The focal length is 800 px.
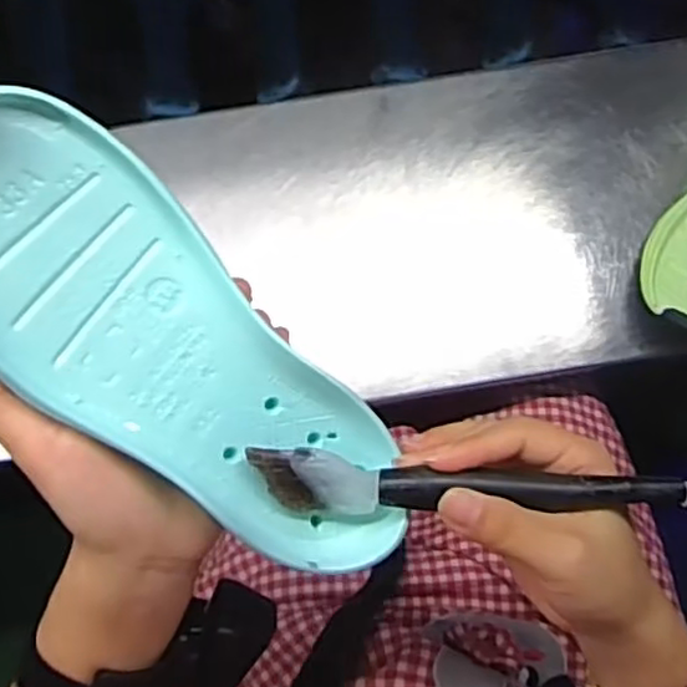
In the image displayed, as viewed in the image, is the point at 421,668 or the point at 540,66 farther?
the point at 540,66

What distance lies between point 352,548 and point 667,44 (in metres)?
0.487

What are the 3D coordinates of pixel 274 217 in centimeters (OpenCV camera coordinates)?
(-5.1, -9.4, 60.4)

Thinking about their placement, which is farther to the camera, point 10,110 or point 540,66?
point 540,66

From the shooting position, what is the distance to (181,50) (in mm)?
697

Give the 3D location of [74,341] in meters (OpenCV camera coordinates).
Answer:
(-0.100, -0.001, 0.305)

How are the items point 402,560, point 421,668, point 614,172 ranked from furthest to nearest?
point 614,172, point 402,560, point 421,668

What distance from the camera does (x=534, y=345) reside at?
57.4 cm

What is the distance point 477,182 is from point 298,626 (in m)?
0.339

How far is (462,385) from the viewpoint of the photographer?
1.912ft

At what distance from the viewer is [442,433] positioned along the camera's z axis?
34.6 centimetres

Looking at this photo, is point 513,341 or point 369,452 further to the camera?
point 513,341

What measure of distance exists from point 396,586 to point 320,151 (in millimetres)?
322

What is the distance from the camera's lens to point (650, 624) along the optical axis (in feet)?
1.052

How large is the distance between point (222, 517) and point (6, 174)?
146mm

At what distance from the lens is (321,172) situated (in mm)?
607

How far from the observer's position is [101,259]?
30.7cm

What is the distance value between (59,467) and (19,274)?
71mm

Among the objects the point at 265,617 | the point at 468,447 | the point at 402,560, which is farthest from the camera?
the point at 402,560

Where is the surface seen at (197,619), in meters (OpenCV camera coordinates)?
(-0.067, 0.127, 0.371)

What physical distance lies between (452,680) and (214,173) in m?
0.391

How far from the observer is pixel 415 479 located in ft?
1.035

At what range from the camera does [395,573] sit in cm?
53.0
